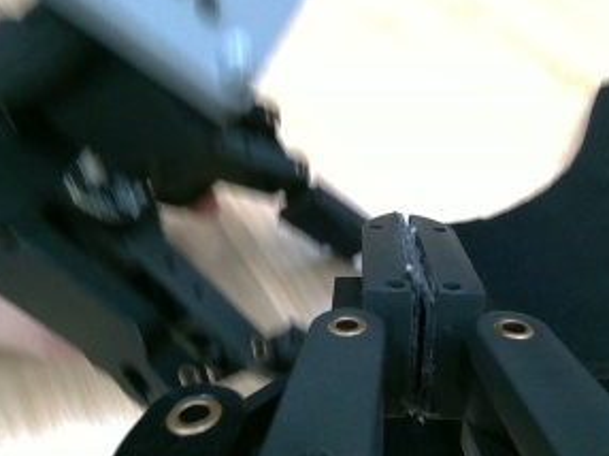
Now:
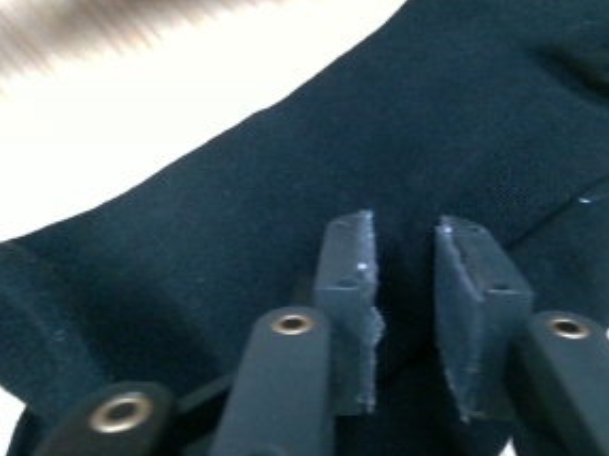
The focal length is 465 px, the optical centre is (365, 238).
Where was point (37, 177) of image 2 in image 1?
hidden
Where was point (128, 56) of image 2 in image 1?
hidden
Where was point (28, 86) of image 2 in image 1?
hidden
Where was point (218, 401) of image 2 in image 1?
on the gripper
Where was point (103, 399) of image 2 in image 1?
on the gripper
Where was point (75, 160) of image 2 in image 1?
hidden
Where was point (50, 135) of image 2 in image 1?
hidden
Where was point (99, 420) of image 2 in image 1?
on the gripper
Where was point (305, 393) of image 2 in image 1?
on the gripper
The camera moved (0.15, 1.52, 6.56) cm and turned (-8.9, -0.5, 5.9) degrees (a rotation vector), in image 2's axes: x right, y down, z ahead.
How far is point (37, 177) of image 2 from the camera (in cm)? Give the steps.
Match in image 1: hidden, so can't triangulate
Depth: about 13.1 cm
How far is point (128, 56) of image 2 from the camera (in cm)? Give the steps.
Match in image 1: hidden, so can't triangulate
Depth: about 15.4 cm
